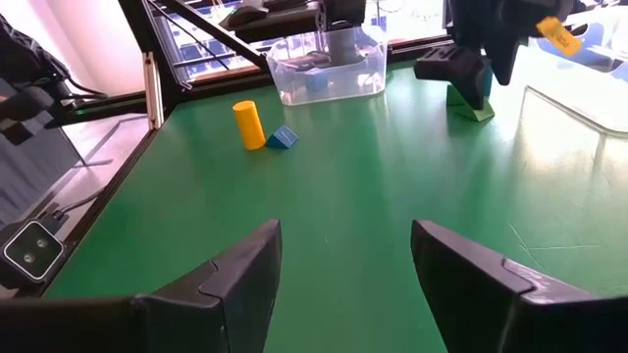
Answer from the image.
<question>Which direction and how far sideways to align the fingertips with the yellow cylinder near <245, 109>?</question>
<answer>left: 110 millimeters</answer>
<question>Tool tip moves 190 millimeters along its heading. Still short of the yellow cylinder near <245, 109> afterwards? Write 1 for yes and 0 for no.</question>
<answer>1</answer>
